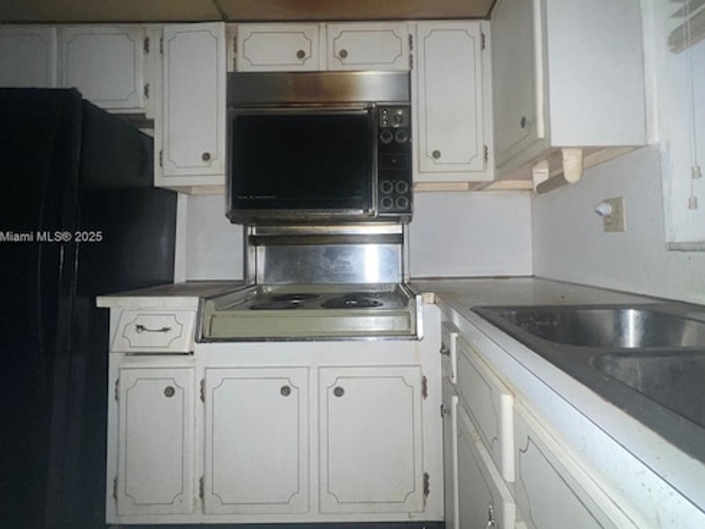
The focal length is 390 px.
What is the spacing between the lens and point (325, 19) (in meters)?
1.66

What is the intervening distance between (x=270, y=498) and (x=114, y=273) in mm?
1014

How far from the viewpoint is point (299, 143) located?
64.9 inches

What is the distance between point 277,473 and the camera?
1.48 metres

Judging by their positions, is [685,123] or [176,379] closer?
[685,123]

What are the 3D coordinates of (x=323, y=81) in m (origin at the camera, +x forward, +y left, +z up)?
(1.65, 0.12, 0.81)

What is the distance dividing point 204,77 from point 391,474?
5.94ft

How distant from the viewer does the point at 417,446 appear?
1.45 meters

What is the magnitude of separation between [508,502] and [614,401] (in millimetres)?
401

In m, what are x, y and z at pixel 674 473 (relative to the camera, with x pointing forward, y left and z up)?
(0.31, -0.27, -0.17)

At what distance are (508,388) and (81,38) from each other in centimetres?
221

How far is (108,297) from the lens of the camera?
146 cm

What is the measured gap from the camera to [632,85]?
1.04 m

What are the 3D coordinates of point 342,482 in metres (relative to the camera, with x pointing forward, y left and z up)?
(1.46, 0.03, -0.78)

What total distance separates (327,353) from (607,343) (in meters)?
0.89

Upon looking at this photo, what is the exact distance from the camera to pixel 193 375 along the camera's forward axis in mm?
1480

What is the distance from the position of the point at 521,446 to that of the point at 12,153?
5.25 ft

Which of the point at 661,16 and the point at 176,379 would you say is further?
the point at 176,379

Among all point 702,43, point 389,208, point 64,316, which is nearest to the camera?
point 702,43

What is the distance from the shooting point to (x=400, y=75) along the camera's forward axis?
5.40 feet

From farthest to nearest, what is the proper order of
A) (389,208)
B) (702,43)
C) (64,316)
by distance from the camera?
1. (389,208)
2. (64,316)
3. (702,43)

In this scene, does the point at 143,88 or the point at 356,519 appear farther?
the point at 143,88

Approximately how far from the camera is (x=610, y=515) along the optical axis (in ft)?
1.33
